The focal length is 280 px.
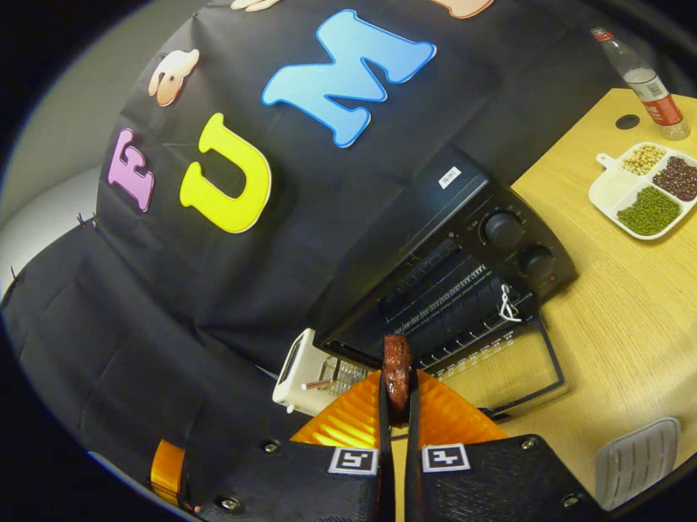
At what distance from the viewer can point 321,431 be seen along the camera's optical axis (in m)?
0.082

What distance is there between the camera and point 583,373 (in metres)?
0.176

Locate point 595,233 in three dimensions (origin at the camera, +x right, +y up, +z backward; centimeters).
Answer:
(32.1, 4.2, -24.5)

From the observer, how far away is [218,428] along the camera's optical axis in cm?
87.9

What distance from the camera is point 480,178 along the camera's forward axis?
8.27 inches

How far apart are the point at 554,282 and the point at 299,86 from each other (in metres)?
0.670

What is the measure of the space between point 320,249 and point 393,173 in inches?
11.36

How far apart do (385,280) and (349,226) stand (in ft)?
1.315

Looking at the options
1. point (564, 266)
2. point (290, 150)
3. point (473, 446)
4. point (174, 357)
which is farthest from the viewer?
point (174, 357)

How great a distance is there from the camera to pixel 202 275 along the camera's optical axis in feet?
2.794

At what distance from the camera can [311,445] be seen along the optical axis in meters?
0.066

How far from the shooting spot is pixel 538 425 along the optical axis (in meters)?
0.185

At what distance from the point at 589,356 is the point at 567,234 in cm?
21.0

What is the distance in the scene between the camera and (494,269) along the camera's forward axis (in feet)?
0.823

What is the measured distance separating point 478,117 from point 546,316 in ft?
1.552

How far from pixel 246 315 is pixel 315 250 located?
413mm

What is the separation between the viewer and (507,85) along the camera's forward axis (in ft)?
1.285

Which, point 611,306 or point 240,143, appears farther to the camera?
point 240,143

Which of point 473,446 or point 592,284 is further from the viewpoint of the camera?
point 592,284

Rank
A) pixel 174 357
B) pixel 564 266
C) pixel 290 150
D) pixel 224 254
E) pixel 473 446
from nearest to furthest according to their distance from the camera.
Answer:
pixel 473 446, pixel 564 266, pixel 290 150, pixel 224 254, pixel 174 357

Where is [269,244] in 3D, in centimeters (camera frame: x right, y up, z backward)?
(-22.1, 5.3, -73.6)

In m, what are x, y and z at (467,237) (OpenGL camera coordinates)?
(0.109, 0.025, -0.231)

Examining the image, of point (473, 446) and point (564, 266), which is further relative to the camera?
point (564, 266)
